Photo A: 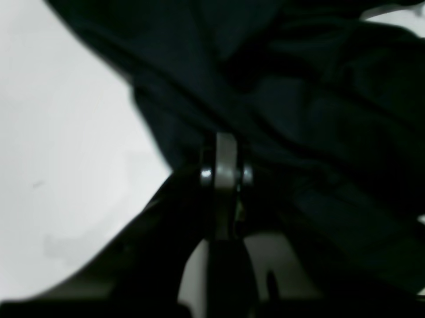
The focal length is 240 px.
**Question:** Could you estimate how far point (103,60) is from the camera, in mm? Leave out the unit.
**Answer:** 202

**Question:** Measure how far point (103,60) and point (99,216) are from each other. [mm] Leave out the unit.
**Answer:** 127

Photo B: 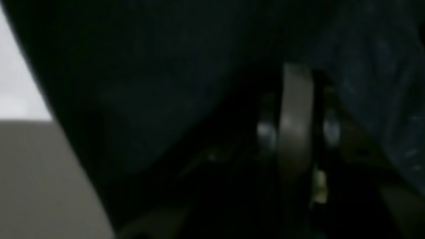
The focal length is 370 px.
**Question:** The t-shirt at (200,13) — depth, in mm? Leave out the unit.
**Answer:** 138

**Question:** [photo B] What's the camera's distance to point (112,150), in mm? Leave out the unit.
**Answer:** 137

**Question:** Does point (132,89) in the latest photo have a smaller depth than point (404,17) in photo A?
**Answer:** Yes

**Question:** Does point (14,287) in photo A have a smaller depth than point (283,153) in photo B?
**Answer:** No

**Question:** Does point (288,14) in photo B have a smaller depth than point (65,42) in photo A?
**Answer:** Yes

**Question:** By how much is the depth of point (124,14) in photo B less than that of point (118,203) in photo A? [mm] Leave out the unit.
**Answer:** 54

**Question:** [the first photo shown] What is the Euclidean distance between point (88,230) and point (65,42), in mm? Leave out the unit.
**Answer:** 154

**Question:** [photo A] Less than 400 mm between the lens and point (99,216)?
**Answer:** Yes

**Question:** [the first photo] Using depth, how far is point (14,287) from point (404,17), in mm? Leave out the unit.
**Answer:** 416

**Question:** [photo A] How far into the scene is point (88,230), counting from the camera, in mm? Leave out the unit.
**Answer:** 181

